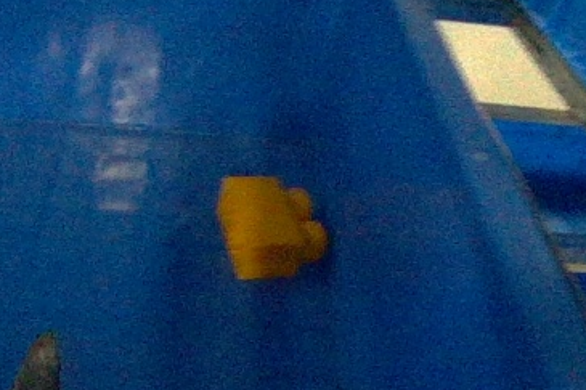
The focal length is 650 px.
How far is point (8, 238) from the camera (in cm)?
41.1
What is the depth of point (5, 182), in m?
0.444
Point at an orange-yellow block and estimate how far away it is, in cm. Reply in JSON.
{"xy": [272, 231], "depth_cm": 39.8}
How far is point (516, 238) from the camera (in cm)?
20.6
